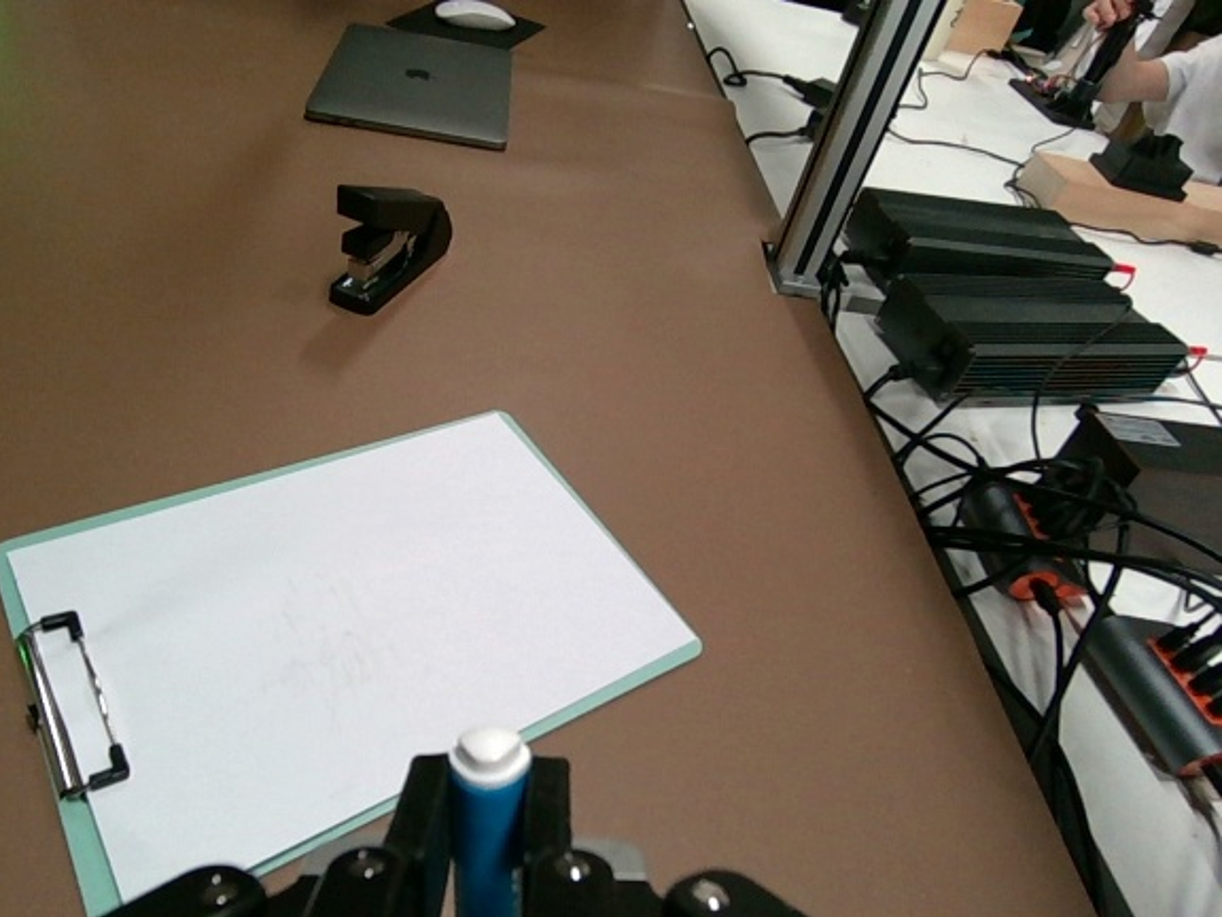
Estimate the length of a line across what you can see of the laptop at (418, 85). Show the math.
True span ≈ 21.1 cm
Edges: (322, 70), (507, 99)
Span in the image = √((507 − 322)² + (99 − 70)²) = 187 px
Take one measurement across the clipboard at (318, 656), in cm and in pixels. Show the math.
True span ≈ 30.0 cm
Edges: (66, 725), (640, 570)
Span in the image = √((640 − 66)² + (725 − 570)²) = 595 px
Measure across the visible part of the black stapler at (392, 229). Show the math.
True span ≈ 8.4 cm
Edges: (387, 302), (396, 190)
Span in the image = √((396 − 387)² + (302 − 190)²) = 112 px
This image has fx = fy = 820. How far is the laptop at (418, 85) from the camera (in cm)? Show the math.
Distance from the camera = focal length × true span / span in the image = 820 × 21.1 / 187 = 92.5 cm
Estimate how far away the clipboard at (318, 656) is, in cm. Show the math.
Distance from the camera = focal length × true span / span in the image = 820 × 30.0 / 595 = 41.3 cm
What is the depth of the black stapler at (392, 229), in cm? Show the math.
Distance from the camera = focal length × true span / span in the image = 820 × 8.4 / 112 = 61.5 cm
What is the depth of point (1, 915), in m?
0.30
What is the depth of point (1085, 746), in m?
0.47
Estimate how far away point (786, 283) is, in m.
0.77
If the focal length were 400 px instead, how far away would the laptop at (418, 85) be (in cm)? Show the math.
Distance from the camera = focal length × true span / span in the image = 400 × 21.1 / 187 = 45.1 cm
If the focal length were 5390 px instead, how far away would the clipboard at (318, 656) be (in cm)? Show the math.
Distance from the camera = focal length × true span / span in the image = 5390 × 30.0 / 595 = 271.8 cm
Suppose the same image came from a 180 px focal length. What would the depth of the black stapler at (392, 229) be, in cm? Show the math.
Distance from the camera = focal length × true span / span in the image = 180 × 8.4 / 112 = 13.5 cm
